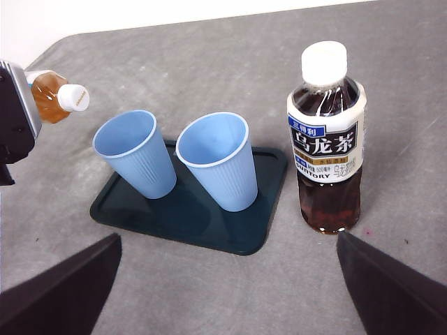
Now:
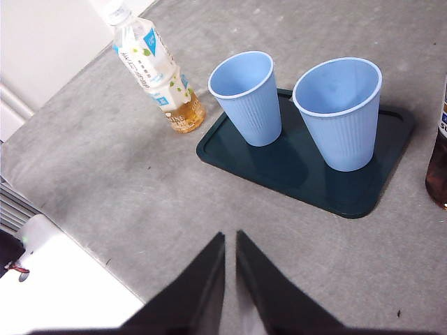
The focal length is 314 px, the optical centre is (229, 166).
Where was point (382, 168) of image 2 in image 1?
[266, 204]
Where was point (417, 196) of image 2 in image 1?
[297, 224]
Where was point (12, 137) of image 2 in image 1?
out of view
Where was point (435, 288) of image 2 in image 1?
[323, 306]
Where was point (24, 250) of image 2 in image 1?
out of view
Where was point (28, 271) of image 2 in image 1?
out of view
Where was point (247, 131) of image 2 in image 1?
[141, 185]
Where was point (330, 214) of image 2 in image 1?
[228, 255]
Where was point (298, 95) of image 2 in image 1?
[181, 149]
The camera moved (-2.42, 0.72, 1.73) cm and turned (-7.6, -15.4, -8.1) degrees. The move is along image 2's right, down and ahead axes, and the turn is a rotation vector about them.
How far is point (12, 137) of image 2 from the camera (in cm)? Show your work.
Same point in image 1: out of view, so can't triangulate
Depth by eye ≈ 77.2 cm
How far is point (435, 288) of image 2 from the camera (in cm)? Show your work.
Same point in image 1: (323, 306)
Lens distortion: small
Without the rotation = (323, 306) rotated by (7.6, 15.4, 8.1) degrees = (397, 290)
Shift in x = 397 - 435 = -38 px
Pixels from centre = 397 - 229 = 168 px
Depth = (focal length × move right - pixels from centre × move ahead) / shift = (314 × (-2.42) - 168 × 1.73) / (-38) = (-759.88 - 290.64) / (-38) = -1050.52 / (-38) = 27.6 cm
